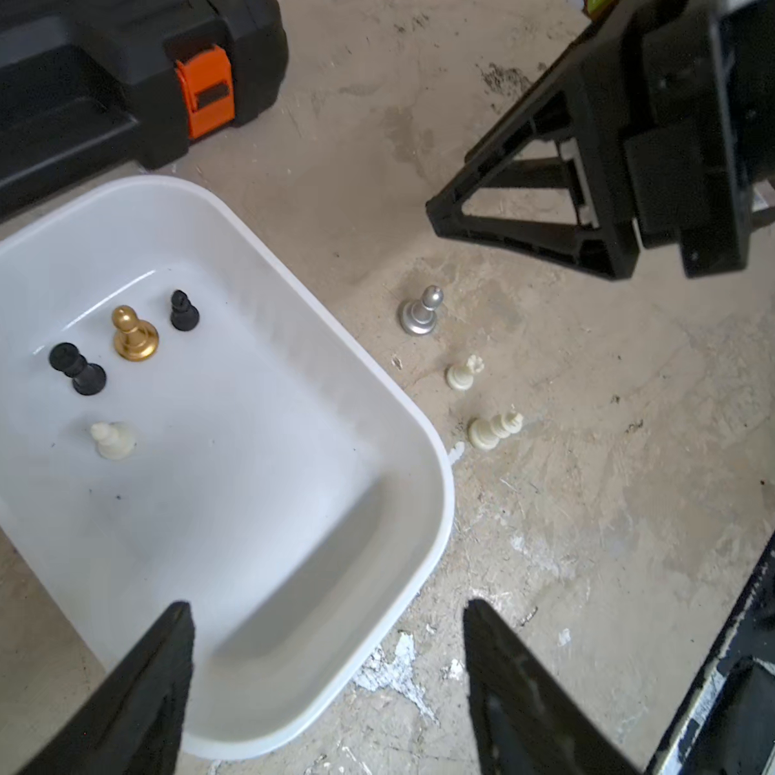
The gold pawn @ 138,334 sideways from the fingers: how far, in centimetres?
11.5cm left, more or less.

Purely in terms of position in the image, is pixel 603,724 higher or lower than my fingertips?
In the image, pixel 603,724 appears lower than the fingertips.

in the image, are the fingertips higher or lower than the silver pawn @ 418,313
The fingertips are lower in the image.

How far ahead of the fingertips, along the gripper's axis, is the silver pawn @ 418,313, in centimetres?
Still 22.1cm.

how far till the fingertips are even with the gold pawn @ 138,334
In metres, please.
0.178m in the pointing direction.

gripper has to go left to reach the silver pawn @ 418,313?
No

